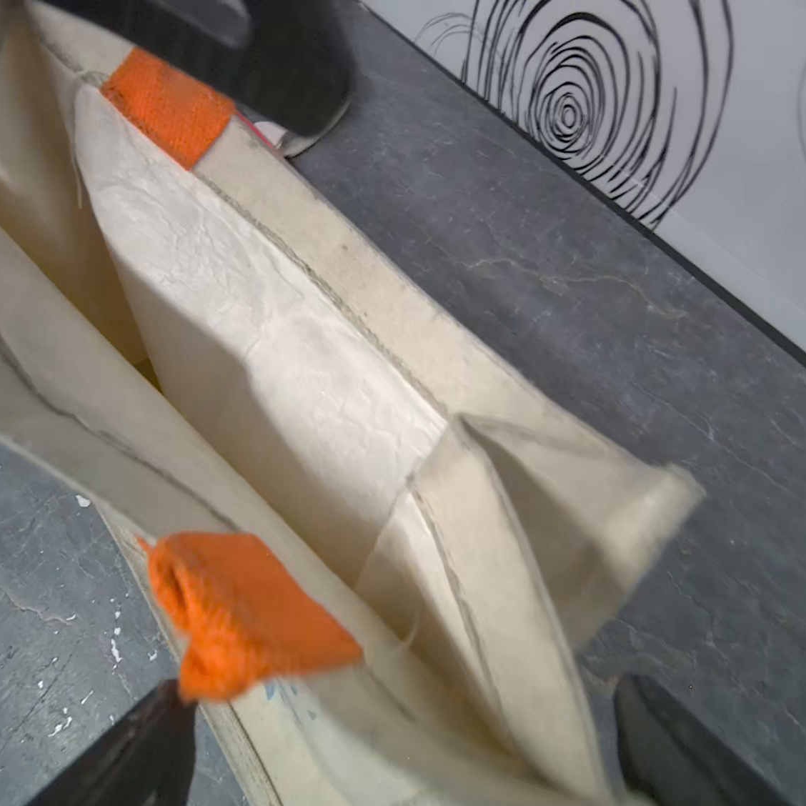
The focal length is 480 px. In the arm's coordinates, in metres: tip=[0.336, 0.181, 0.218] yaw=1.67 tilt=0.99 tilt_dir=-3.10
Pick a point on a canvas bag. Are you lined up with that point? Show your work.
Canvas bag: pixel (446, 510)
Going straight down, the gripper lands at: (380, 715)
Offset right in the picture ≈ 0.009 m
Offset up in the picture ≈ 0.038 m
Picture right, in the arm's axes = (cos(yaw), sin(yaw)) = (cos(1.67), sin(1.67)) = (-0.099, 0.995)
Picture up, in the arm's axes = (-sin(yaw), cos(yaw)) = (-0.995, -0.099)
Move = offset right × picture right + offset up × picture up = 0.009 × (-0.099, 0.995) + 0.038 × (-0.995, -0.099) = (-0.039, 0.005) m
Target = tip + move = (0.336, 0.181) + (-0.039, 0.005) = (0.297, 0.186) m
Length of the move = √((-0.039)² + 0.005²) = 0.039 m
Lined up (within 0.02 m)? 0.039 ≥ 0.02, so no
